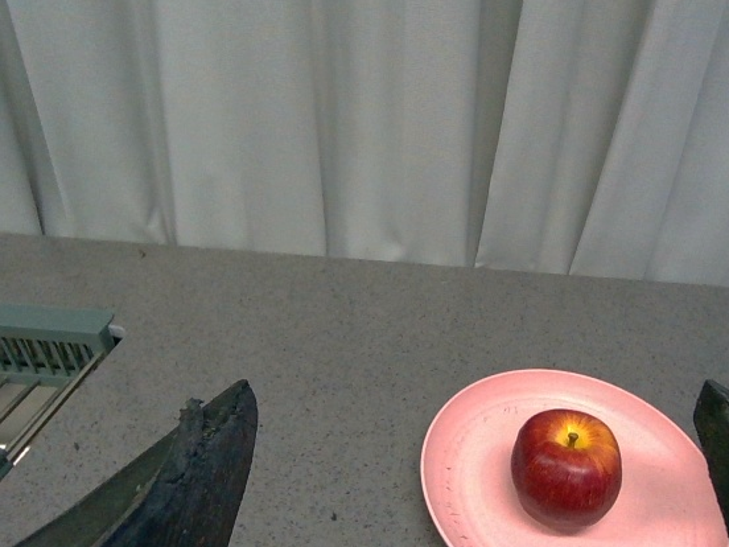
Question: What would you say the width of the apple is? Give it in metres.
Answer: I'd say 0.074 metres.

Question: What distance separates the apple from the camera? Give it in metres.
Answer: 0.349 metres, roughly.

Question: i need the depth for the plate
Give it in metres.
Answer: That's 0.396 metres.

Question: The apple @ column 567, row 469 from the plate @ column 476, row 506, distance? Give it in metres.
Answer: It comes to 0.084 metres.

